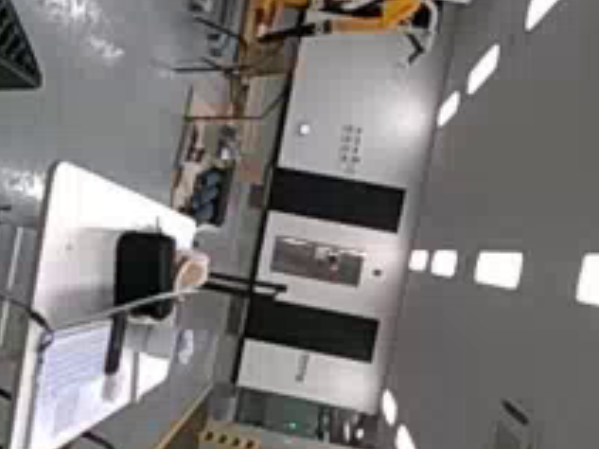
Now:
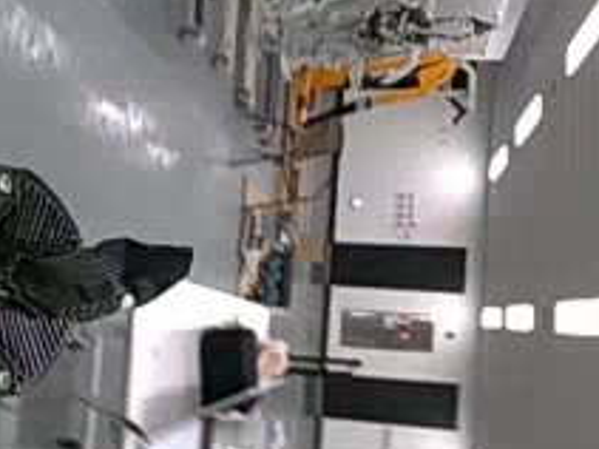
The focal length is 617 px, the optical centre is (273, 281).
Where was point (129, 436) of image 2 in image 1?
[32, 326]
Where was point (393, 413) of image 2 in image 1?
[313, 340]
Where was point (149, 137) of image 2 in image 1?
[91, 27]
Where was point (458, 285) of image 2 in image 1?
[392, 225]
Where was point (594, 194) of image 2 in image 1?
[530, 152]
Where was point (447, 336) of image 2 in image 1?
[374, 273]
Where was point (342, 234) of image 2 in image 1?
[285, 159]
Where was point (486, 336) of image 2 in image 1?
[411, 277]
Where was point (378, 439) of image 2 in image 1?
[296, 363]
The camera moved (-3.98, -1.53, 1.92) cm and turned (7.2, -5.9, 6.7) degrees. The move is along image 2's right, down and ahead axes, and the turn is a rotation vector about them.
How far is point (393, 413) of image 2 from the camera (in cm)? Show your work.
Match in image 1: (313, 340)
Lens distortion: small
With the camera's turn undone = (313, 340) rotated by (-7.2, 5.9, -6.7) degrees = (390, 412)
Disparity in x = 390 - 393 = -3 px, too small to triangulate
Estimated depth ~ 892.7 cm
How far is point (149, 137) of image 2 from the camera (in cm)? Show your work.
Match in image 1: (91, 27)
Lens distortion: small
With the camera's turn undone = (91, 27) rotated by (-7.2, 5.9, -6.7) degrees = (142, 136)
Disparity in x = 142 - 149 = -7 px, too small to triangulate
Estimated depth ~ 291.0 cm
